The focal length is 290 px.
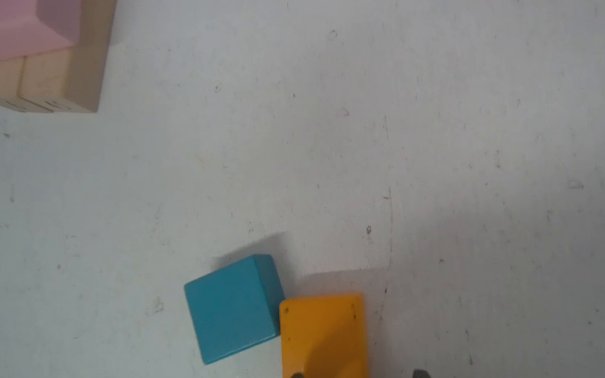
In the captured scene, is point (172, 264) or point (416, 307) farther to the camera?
point (172, 264)

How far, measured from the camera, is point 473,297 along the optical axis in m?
0.09

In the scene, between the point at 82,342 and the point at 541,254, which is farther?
the point at 82,342

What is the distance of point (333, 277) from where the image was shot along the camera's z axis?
0.356 feet

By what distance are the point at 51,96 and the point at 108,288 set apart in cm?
8.0

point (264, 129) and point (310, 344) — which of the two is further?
point (264, 129)

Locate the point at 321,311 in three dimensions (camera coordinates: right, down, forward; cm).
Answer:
(0.7, 3.7, 9.1)

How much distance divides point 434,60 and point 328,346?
10.7cm

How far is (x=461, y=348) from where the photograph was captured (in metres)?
0.09

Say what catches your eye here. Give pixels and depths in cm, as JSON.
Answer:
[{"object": "teal cube", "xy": [234, 308], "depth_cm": 10.2}, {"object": "orange slab", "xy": [325, 335], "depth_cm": 8.9}, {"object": "tower", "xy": [31, 27], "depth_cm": 13.6}]

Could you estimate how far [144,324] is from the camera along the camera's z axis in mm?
127

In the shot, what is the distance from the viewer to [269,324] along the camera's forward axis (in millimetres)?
98

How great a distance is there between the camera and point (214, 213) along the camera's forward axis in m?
0.13

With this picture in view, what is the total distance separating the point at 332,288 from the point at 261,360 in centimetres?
3.9

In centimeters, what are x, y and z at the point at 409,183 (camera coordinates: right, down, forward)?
(4.1, -0.2, 10.7)

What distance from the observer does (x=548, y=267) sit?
0.287 ft

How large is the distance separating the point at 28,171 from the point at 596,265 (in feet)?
0.80

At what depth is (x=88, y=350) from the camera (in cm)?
13.3
